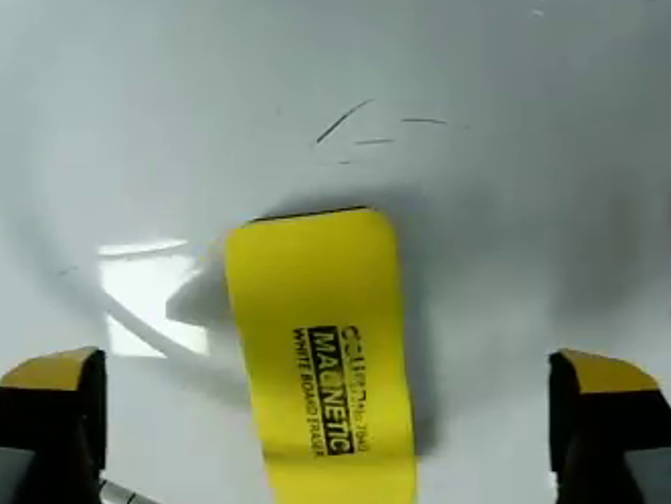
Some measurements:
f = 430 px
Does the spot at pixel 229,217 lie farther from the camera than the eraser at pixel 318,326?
Yes
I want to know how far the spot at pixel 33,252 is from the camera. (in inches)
Roughly 6 in.
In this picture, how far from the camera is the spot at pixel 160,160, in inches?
Roughly 6 in from the viewpoint.
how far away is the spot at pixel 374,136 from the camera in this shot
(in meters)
It's about 0.14 m away.
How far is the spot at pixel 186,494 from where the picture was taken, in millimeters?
Looks like 160 mm.
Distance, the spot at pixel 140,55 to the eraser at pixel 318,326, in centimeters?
They're about 12 cm apart.
